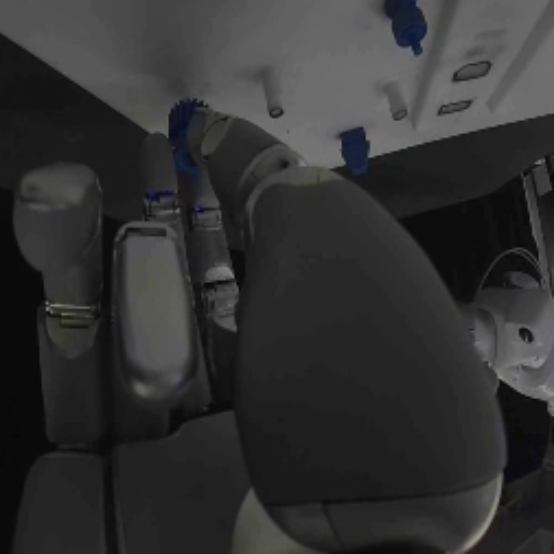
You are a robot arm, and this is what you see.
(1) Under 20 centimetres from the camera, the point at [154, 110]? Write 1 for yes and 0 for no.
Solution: 1
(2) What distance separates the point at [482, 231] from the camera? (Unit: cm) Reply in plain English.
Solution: The camera is separated from the point at [482, 231] by 119.9 centimetres.
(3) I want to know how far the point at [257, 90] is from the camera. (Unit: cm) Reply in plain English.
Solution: Along the camera's viewing axis, the point at [257, 90] is 13.6 centimetres out.
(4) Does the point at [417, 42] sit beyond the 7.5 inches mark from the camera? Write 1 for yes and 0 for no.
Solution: 0
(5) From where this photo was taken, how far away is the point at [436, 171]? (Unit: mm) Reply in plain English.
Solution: Relative to the camera, the point at [436, 171] sits at a depth of 330 millimetres.
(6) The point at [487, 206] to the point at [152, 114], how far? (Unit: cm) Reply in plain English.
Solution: The 3D distance between the point at [487, 206] and the point at [152, 114] comes to 153.0 centimetres.
